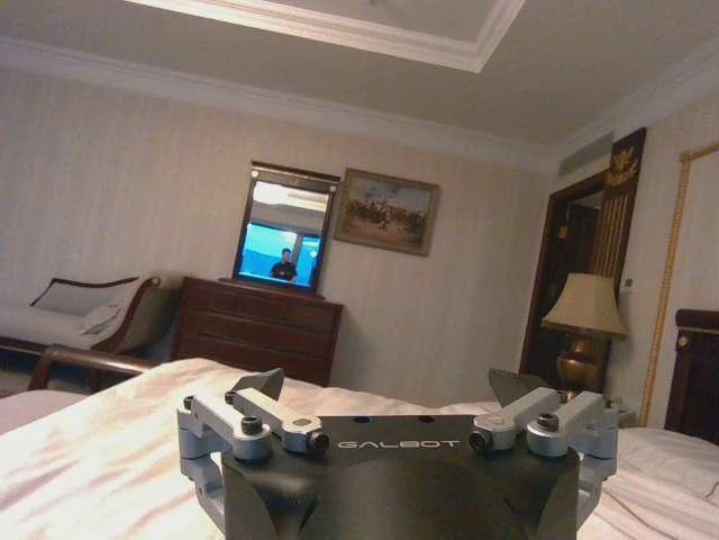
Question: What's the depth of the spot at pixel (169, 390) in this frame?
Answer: About 1.29m

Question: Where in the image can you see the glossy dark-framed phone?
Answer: No glossy dark-framed phone visible

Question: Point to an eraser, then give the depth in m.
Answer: Not in frame

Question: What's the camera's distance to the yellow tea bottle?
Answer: Not in this picture

